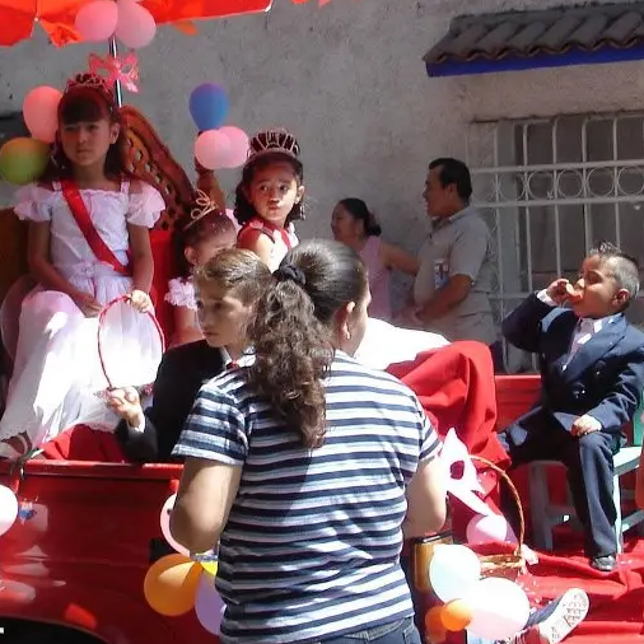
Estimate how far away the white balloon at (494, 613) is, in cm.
379.7
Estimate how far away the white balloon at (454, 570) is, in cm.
383.0
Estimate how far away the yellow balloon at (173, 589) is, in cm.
389.8
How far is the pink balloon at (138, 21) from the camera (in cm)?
550.0
